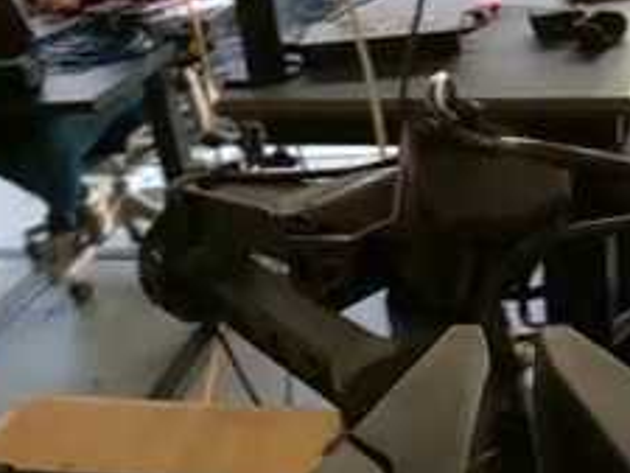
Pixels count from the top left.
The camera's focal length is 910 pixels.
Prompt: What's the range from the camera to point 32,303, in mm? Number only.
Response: 2767

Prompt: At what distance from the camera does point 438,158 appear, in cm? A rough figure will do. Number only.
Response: 38

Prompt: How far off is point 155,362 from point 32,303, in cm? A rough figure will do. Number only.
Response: 58

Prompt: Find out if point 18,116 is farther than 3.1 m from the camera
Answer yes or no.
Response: no

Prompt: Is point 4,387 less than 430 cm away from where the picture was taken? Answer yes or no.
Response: yes

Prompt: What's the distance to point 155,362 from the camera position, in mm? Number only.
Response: 2380

